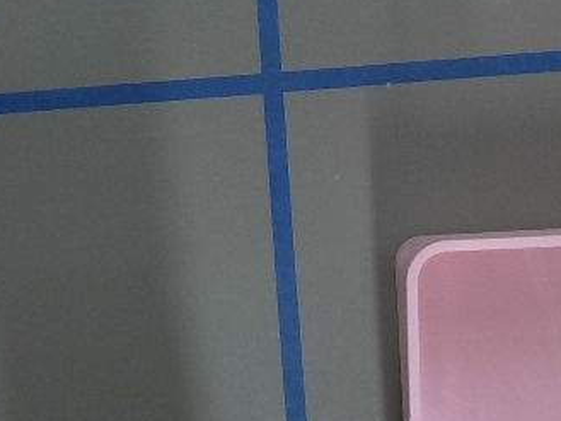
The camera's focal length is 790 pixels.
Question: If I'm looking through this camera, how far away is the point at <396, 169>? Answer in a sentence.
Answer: The depth is 385 millimeters.

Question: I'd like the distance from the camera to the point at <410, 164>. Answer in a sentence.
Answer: Its depth is about 385 millimeters.

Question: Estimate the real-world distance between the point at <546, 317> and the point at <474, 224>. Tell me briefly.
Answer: Around 57 millimeters, point to point.

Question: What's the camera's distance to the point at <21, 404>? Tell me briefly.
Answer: Close to 396 millimeters.

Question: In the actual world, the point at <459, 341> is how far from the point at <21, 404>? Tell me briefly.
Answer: Roughly 218 millimeters.

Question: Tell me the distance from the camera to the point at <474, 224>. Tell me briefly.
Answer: Looks like 387 millimeters.

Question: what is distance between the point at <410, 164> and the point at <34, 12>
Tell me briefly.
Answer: 198 millimeters or so.

